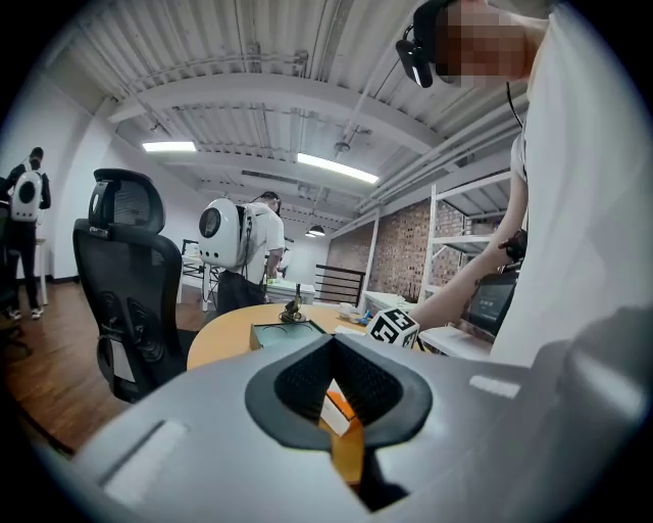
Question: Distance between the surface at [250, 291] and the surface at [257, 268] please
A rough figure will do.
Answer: 18 centimeters.

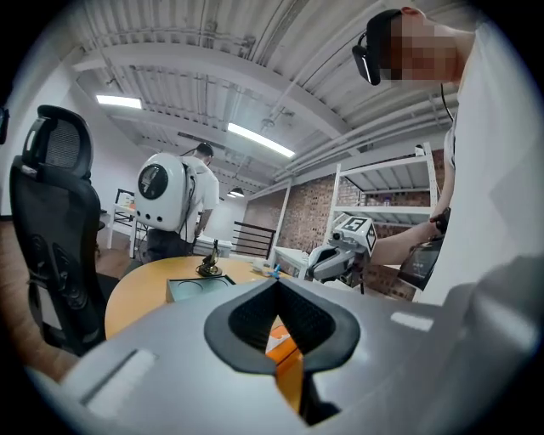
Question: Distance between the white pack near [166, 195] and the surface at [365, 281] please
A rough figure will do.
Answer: 212 centimeters.

